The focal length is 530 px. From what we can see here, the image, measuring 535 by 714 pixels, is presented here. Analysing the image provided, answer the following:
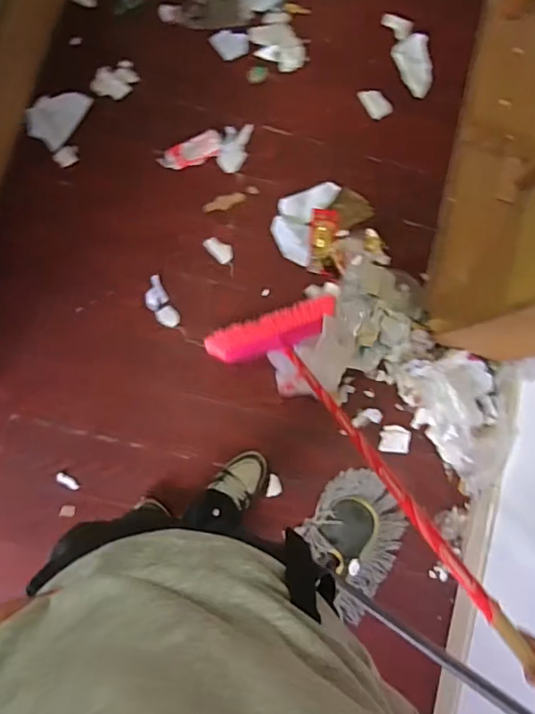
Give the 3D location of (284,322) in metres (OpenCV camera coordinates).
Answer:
(0.044, -0.087, 1.348)

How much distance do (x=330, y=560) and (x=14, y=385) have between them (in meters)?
0.877

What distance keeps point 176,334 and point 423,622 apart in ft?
3.086

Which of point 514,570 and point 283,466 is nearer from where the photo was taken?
point 514,570

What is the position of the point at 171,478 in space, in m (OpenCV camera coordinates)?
(-0.239, 0.304, 1.332)

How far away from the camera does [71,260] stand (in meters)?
1.339

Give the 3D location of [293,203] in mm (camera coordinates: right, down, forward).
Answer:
(69, -405, 1406)

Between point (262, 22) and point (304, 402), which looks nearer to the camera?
point (304, 402)

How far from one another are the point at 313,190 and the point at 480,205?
0.443 metres

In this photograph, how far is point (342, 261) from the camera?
1.386 meters

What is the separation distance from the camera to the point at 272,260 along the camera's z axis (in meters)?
1.387

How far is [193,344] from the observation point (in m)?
1.324

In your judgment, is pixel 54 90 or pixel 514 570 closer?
pixel 514 570

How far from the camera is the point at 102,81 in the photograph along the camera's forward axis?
4.519ft

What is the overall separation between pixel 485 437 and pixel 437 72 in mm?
1025

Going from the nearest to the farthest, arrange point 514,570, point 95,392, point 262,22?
point 514,570 → point 95,392 → point 262,22

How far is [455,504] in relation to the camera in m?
1.361

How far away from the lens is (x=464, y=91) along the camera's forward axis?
1491mm

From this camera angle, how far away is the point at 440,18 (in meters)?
1.568

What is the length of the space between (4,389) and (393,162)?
3.724 ft

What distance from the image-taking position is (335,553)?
1.305m

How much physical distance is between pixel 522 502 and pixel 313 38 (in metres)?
1.304

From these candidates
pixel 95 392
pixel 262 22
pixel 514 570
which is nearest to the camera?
pixel 514 570
